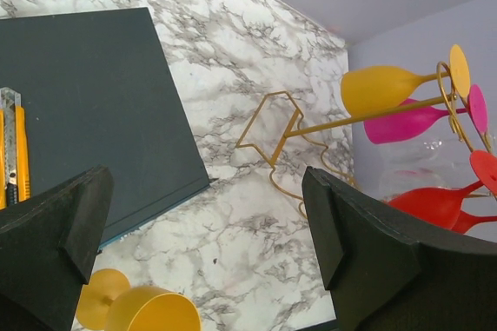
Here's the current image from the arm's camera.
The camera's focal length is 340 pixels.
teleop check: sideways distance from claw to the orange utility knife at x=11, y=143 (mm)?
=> 215 millimetres to the left
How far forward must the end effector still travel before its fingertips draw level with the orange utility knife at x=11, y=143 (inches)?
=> approx. 5.5 inches
